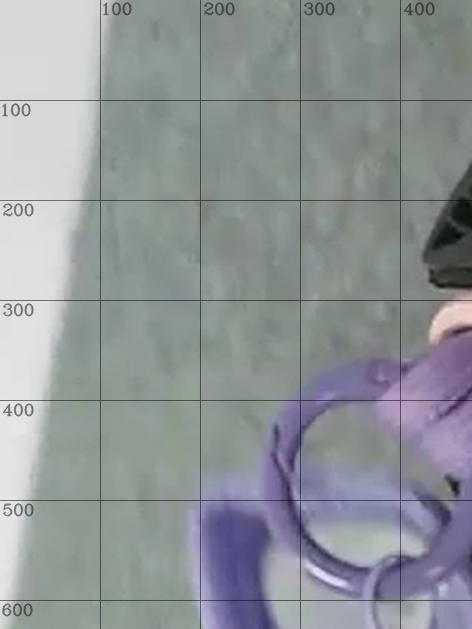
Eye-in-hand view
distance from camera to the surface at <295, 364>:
39 cm
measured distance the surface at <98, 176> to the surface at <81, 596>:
19 cm
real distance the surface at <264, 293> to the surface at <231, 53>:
11 cm
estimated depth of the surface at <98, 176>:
51 cm
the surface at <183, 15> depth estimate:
47 cm
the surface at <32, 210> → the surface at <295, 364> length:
18 cm
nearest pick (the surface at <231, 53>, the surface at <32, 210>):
The surface at <231, 53>
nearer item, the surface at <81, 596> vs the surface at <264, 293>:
The surface at <264, 293>
